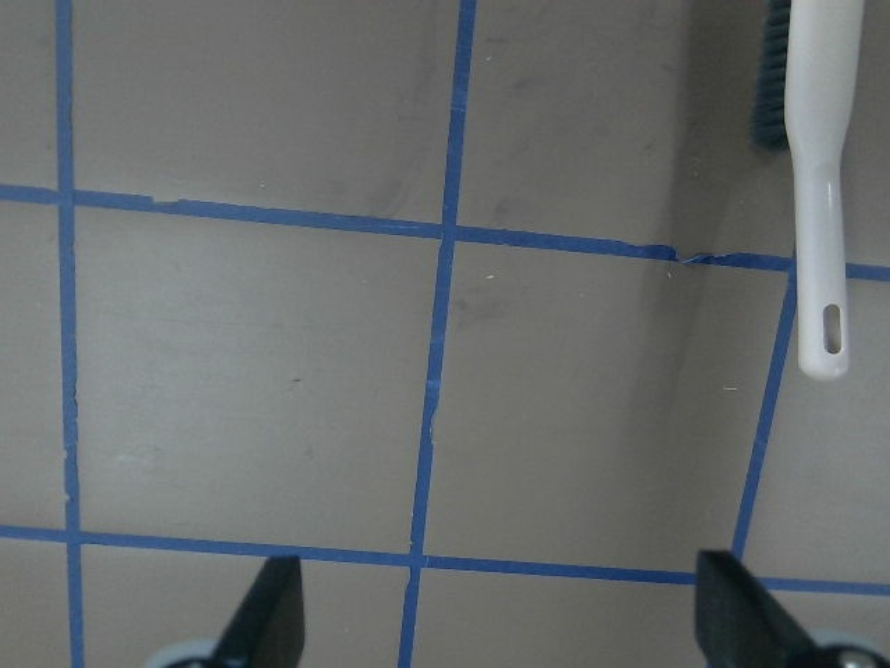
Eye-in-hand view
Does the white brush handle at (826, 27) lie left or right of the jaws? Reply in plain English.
Aligning the TCP with the white brush handle at (826, 27) requires a shift to the right.
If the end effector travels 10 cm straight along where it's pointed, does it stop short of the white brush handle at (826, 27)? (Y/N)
Y
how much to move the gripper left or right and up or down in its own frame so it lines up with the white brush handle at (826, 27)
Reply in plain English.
The in-plane displacement from the gripper axis to the white brush handle at (826, 27) amounts to 19.7 cm right and 20.9 cm up.
